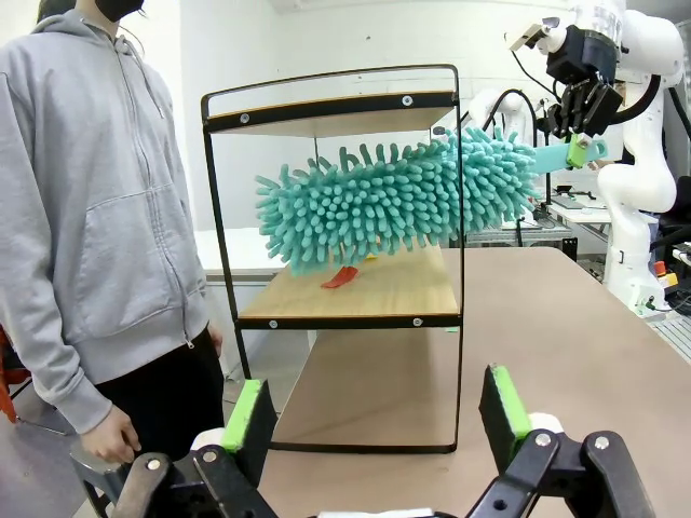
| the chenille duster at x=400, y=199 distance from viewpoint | 34.1 centimetres |
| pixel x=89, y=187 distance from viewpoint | 45.3 centimetres |
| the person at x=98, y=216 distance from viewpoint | 46.8 centimetres |
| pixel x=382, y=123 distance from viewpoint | 34.5 centimetres |
